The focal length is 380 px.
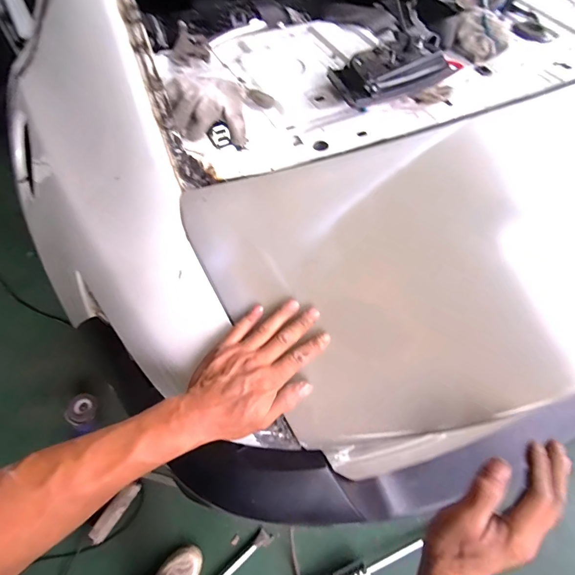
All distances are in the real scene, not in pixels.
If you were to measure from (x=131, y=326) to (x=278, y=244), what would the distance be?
241 mm

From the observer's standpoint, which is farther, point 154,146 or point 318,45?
point 318,45

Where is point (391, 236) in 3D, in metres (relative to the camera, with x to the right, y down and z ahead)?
(0.128, -0.062, 0.463)

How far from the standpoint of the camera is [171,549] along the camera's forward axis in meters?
1.17

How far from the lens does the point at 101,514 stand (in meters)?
1.18

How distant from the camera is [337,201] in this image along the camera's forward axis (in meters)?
0.49

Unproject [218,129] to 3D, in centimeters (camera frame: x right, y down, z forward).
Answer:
(-9.8, -22.6, 53.9)

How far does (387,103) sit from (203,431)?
55.8 centimetres

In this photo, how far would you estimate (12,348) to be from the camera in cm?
157.7

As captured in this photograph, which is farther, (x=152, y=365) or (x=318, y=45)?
(x=318, y=45)

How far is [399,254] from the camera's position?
454mm

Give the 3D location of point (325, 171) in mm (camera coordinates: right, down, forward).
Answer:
(51, -155, 506)

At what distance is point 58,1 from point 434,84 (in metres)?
0.62

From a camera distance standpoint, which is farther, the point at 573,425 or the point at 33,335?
the point at 33,335

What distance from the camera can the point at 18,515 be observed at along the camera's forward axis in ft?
0.94

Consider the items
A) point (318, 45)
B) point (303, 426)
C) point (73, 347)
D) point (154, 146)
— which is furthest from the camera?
point (73, 347)

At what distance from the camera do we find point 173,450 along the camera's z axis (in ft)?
1.17

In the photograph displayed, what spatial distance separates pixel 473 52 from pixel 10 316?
1.90m

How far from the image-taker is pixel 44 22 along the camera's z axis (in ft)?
2.11

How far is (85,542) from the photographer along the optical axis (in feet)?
3.87

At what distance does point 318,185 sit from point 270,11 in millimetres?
518

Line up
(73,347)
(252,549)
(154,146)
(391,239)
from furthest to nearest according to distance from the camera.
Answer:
(73,347), (252,549), (154,146), (391,239)

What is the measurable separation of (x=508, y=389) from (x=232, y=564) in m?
1.10
